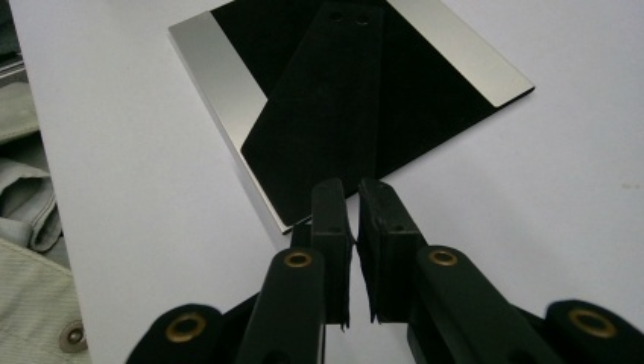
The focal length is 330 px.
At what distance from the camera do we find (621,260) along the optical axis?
0.152 m

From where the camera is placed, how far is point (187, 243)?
0.526 feet

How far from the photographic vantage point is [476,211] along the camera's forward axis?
0.162 meters

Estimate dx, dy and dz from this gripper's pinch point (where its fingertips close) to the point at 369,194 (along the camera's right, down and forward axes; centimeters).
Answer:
(0.5, -0.3, -2.0)

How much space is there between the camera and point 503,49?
0.660 ft

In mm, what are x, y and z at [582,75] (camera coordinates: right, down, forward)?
(153, -63, 192)

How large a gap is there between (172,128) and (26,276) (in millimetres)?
145

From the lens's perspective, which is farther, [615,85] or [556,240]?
[615,85]

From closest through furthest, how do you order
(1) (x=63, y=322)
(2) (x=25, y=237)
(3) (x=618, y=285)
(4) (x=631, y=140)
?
(3) (x=618, y=285) → (4) (x=631, y=140) → (1) (x=63, y=322) → (2) (x=25, y=237)

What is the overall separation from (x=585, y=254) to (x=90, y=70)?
291 millimetres

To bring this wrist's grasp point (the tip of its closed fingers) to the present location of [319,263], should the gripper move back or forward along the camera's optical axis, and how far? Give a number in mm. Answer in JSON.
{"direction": "back", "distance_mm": 45}

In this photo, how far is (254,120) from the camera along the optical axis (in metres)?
0.185

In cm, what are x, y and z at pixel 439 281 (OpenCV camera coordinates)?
(2.2, 1.9, 6.2)

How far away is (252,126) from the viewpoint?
0.597 feet

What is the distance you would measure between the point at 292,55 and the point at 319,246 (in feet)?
0.512

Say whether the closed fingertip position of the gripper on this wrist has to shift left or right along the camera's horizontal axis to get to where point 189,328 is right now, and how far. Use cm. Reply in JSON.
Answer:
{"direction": "left", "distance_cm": 3.1}

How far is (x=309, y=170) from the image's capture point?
6.71 inches

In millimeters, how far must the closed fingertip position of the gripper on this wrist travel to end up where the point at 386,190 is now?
21

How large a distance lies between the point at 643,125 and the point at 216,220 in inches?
9.18

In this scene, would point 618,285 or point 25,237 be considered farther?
point 25,237

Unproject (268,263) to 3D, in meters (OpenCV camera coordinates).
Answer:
(-0.025, 0.038, 0.156)

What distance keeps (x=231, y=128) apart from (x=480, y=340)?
0.163m

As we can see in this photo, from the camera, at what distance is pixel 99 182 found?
17.4 cm

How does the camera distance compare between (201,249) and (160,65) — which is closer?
(201,249)

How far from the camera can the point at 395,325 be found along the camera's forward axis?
143 millimetres

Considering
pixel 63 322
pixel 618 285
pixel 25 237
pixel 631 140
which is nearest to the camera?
pixel 618 285

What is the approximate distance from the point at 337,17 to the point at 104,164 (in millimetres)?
166
